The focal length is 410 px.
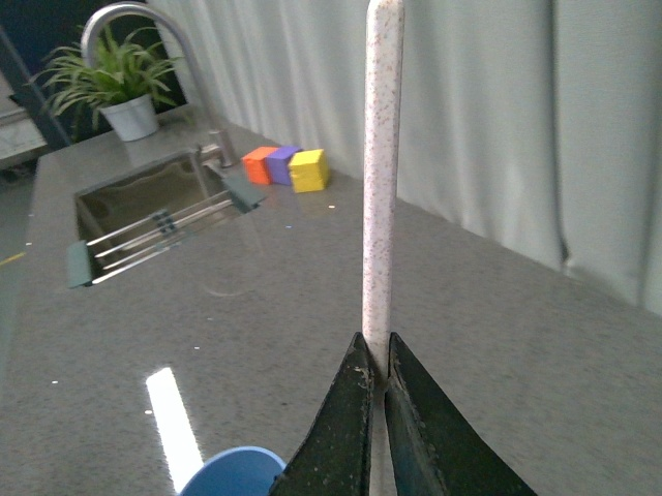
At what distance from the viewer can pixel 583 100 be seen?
0.366 metres

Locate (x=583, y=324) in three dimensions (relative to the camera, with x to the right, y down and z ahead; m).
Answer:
(0.252, 0.072, 0.408)

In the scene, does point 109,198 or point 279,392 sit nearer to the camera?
point 279,392

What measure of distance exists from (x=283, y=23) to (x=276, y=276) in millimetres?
500

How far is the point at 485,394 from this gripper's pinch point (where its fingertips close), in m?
0.320

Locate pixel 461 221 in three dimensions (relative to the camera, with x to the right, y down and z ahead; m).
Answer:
(0.190, -0.046, 0.600)

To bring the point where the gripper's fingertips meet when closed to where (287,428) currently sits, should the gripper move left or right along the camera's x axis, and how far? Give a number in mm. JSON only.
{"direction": "left", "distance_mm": 50}

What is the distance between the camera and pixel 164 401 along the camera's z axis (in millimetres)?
449

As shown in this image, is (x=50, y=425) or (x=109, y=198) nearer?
(x=50, y=425)

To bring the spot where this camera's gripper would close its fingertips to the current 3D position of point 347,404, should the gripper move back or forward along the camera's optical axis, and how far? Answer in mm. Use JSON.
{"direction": "back", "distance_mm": 27}

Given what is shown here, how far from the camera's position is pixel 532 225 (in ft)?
1.628

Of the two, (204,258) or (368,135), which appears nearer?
(368,135)

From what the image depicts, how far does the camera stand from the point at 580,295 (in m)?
0.439

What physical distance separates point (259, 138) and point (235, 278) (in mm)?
662

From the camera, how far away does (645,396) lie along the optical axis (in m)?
0.337

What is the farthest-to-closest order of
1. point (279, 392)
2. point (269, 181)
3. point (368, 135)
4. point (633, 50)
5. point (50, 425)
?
point (269, 181), point (50, 425), point (279, 392), point (633, 50), point (368, 135)

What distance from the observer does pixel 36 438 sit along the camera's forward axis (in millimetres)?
448

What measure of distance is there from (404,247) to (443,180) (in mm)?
113

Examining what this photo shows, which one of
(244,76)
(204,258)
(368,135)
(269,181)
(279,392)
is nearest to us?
(368,135)

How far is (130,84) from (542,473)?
1512mm

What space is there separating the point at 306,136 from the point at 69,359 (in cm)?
62.6

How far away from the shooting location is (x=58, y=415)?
469 mm

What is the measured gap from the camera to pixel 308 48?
742 mm

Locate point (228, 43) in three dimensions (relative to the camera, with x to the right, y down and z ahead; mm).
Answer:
(-271, -549, 1073)

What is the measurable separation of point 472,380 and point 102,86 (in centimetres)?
141.6

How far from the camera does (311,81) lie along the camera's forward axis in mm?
788

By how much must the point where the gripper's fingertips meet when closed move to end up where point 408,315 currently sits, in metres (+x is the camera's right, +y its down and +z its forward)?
(0.080, 0.050, 0.373)
